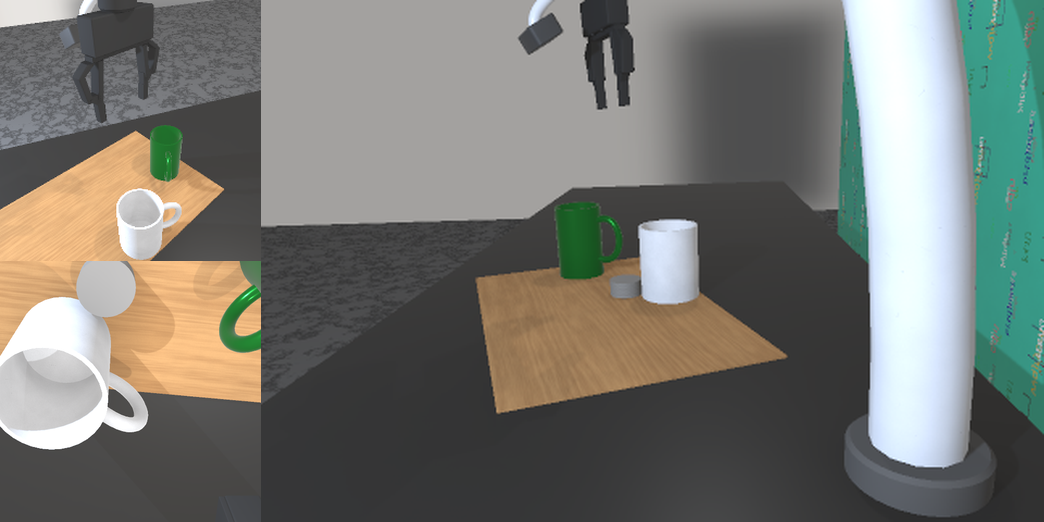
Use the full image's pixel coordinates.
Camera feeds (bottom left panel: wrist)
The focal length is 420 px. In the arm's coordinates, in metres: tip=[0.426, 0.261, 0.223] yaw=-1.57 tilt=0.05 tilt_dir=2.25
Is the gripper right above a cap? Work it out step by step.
Cap: at (106, 287)
Going straight down, the gripper lands at: (100, 281)
Gap right in the picture: about 0.005 m
Gap up in the picture: about -0.004 m
Picture right, in the arm's axes = (cos(yaw), sin(yaw)) = (cos(-1.57), sin(-1.57)) = (0.001, -1.000)
Picture up, in the arm's axes = (-sin(yaw), cos(yaw)) = (1.000, 0.001)
Move = gap right * picture right + gap up * picture up = 0.005 * (0.001, -1.000) + (-0.004) * (1.000, 0.001) = (-0.004, -0.005) m
Target = tip + move = (0.426, 0.261) + (-0.004, -0.005) = (0.422, 0.256) m
Length of the move = sqrt((-0.004)^2 + (-0.005)^2) = 0.006 m
Lined up (within 0.02 m)? 0.006 < 0.02, so yes
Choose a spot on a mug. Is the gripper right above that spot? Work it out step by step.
Mug: at (57, 381)
Going straight down, the gripper lands at: (100, 281)
Gap right in the picture: about -0.036 m
Gap up in the picture: about -0.085 m
Picture right, in the arm's axes = (cos(yaw), sin(yaw)) = (cos(-1.57), sin(-1.57)) = (0.001, -1.000)
Picture up, in the arm's axes = (-sin(yaw), cos(yaw)) = (1.000, 0.001)
Move = gap right * picture right + gap up * picture up = -0.036 * (0.001, -1.000) + (-0.085) * (1.000, 0.001) = (-0.085, 0.036) m
Target = tip + move = (0.426, 0.261) + (-0.085, 0.036) = (0.341, 0.297) m
Length of the move = sqrt((-0.085)^2 + 0.036^2) = 0.092 m
Lined up (within 0.02 m)? 0.092 >= 0.02, so no
